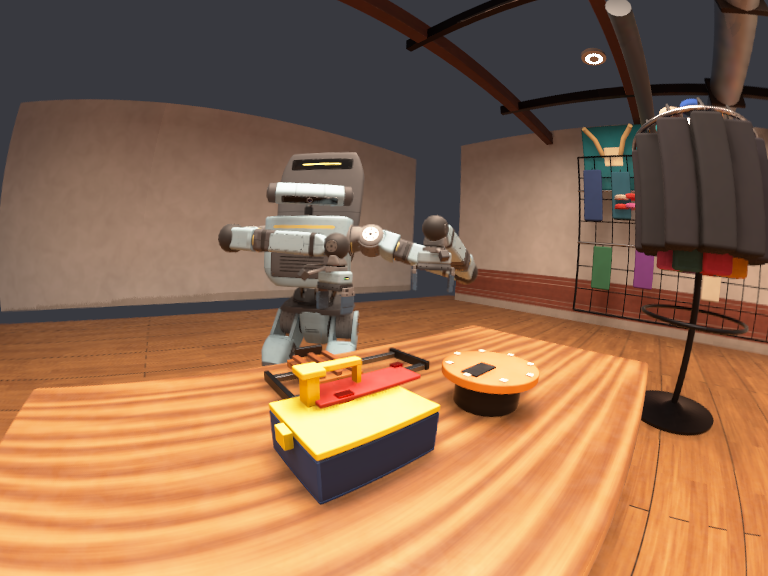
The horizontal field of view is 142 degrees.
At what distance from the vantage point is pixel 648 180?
1516 mm

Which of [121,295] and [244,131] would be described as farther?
[244,131]

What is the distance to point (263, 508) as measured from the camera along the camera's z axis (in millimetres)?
357

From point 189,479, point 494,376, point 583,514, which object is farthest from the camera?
point 494,376

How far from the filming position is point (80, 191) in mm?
3775

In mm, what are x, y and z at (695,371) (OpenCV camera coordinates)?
(3995, 1071, 2428)

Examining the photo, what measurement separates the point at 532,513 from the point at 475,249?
25.600ft

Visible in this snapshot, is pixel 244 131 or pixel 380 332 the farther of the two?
pixel 244 131

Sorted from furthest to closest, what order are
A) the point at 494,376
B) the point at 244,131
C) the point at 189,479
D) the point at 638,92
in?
the point at 244,131, the point at 638,92, the point at 494,376, the point at 189,479

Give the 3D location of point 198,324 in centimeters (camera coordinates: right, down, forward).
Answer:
(-280.0, 55.1, 408.6)

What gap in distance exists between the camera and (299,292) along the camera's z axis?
60.19 inches

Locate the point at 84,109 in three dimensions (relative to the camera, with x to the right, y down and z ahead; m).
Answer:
(-6.085, -3.627, 3.391)

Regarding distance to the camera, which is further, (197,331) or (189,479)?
(197,331)

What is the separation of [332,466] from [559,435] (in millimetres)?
510

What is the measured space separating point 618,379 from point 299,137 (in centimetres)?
779.3

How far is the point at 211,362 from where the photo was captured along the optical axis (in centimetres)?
274.0

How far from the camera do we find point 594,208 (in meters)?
4.49

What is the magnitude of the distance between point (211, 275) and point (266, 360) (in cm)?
561.8

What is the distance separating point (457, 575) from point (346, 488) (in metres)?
0.22

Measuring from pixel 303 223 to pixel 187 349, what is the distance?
2.75 m

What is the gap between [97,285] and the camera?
14.080 ft

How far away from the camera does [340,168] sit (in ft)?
4.67

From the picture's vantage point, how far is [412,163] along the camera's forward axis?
30.821 ft
